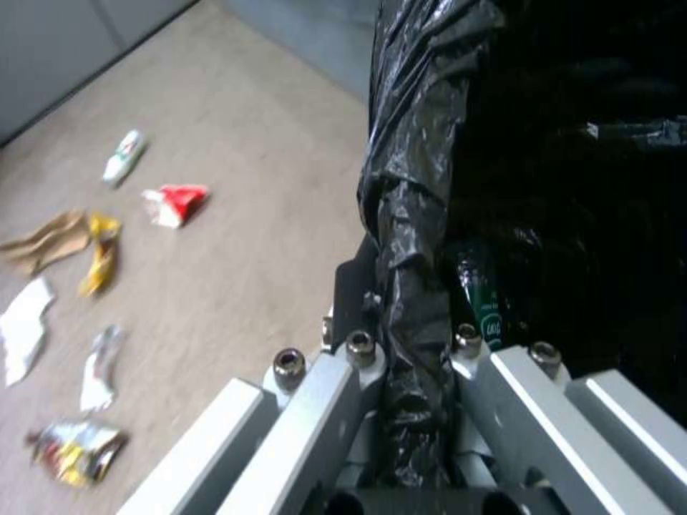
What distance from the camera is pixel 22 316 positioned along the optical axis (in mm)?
776

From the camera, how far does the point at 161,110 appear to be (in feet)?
3.582

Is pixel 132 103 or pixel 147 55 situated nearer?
pixel 132 103

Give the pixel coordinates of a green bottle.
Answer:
(483,301)

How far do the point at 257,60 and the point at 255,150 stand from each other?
13.66 inches

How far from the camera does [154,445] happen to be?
1.768ft

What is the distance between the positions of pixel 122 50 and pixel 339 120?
1.134 m

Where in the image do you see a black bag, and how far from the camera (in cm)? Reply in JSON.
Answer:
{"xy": [422, 179], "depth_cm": 11.3}

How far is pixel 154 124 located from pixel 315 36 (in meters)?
0.565

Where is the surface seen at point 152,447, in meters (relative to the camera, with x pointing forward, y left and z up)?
(0.538, 0.297, -0.217)

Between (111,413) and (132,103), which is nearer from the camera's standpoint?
(111,413)

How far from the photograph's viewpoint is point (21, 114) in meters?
1.265

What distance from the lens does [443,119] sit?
11.6cm

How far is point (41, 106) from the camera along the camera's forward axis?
4.244 feet

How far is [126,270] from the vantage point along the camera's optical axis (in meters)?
0.768

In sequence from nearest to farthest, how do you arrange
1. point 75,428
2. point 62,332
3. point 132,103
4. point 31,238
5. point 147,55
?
point 75,428 < point 62,332 < point 31,238 < point 132,103 < point 147,55

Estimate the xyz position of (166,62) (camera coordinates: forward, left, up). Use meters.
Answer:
(1.263, 0.646, 0.543)

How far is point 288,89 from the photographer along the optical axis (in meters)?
0.928

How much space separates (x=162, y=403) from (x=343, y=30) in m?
0.623
